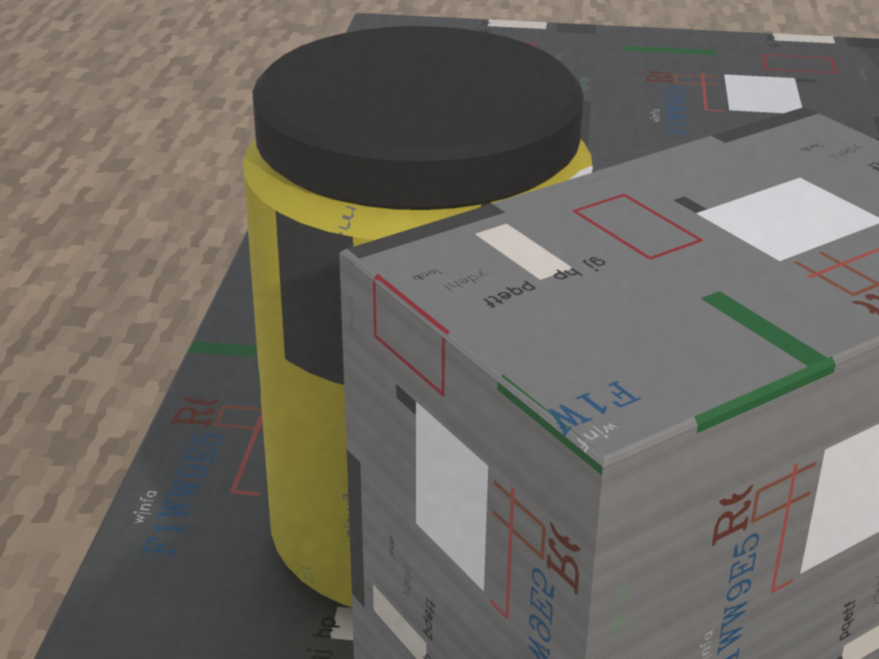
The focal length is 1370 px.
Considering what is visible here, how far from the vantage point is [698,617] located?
18.7 cm

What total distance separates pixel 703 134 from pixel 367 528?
45.0 cm

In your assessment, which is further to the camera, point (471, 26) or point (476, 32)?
point (471, 26)

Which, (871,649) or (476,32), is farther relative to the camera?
(476,32)

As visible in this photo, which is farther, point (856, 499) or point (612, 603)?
point (856, 499)

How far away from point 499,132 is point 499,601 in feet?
0.451

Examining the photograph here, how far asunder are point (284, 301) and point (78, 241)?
2.253 meters

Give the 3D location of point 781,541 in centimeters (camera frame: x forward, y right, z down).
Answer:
(19.1, 4.8, 2.9)

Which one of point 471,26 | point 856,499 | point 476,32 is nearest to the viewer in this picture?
point 856,499

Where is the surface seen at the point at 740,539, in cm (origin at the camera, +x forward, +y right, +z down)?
(18.4, 4.0, 2.8)

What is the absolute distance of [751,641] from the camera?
0.654 feet

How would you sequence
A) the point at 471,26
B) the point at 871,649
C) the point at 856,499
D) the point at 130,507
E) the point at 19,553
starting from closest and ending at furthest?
the point at 856,499 → the point at 871,649 → the point at 130,507 → the point at 471,26 → the point at 19,553

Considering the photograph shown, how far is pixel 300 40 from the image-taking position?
3.338 meters

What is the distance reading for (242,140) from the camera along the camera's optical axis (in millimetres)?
2853

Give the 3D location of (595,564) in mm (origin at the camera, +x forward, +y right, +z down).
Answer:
(167, 19, 29)

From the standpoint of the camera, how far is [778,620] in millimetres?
201

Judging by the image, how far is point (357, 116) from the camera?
0.309 m

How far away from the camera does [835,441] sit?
0.612 feet

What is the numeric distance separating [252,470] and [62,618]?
3.05 inches

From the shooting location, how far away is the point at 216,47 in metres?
3.297

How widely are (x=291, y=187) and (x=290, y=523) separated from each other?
100mm

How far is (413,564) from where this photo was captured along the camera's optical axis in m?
0.212

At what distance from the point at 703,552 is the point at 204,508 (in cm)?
25.2
